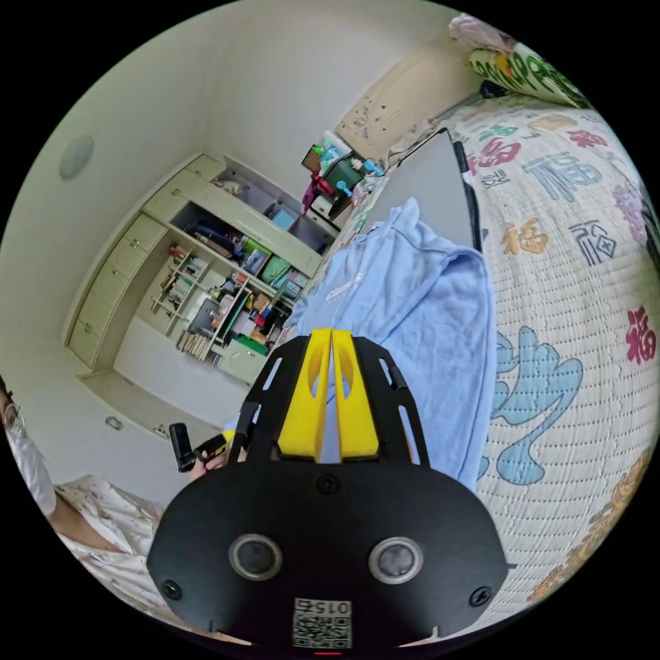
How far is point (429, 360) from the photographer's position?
1.032ft

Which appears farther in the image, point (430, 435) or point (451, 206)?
point (451, 206)

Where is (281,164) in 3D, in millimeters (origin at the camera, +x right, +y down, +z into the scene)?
(-1032, -3596, 3072)

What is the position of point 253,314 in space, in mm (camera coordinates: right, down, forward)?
(-1805, -511, 4319)

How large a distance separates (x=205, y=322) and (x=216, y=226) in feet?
7.430

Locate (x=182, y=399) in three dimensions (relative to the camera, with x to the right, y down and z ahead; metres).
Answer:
(-3.626, 1.547, 3.805)

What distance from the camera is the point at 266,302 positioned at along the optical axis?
420.4 centimetres

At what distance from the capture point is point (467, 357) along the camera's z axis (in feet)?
0.850

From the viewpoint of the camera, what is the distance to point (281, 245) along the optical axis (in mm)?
4162

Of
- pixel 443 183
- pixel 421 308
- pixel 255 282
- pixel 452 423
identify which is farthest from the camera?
pixel 255 282

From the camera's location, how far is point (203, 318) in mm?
3761

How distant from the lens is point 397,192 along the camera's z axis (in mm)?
1039

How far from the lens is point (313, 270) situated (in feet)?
14.609

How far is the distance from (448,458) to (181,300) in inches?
203.80

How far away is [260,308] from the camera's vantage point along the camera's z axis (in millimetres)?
4226

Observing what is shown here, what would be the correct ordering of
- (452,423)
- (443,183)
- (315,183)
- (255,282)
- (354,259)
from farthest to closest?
1. (255,282)
2. (315,183)
3. (354,259)
4. (443,183)
5. (452,423)

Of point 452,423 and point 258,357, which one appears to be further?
point 258,357

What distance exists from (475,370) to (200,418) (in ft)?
17.996

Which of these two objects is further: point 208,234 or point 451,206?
point 208,234

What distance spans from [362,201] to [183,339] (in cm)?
410.4

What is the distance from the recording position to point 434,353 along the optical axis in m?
0.310

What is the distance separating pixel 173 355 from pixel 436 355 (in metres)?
5.225

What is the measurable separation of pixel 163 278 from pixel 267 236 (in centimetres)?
275.6
